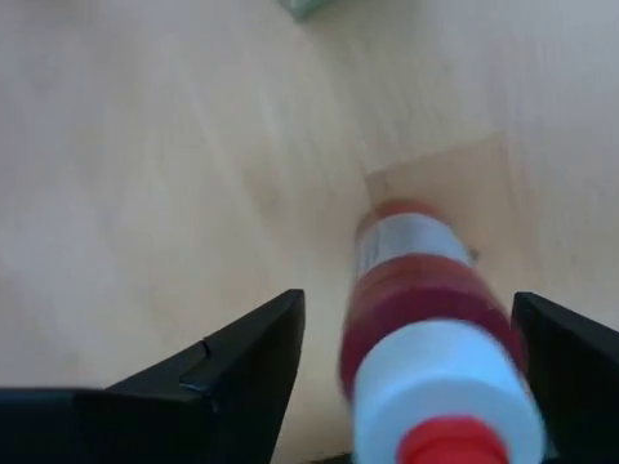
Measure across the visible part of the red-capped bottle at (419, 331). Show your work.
True span: about 3.2 cm
Endpoints: (343, 331), (517, 331)
Span in the image = 517 - 343 = 174 px
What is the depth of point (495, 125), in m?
0.139
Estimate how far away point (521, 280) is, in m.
0.154
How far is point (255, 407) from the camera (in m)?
0.075
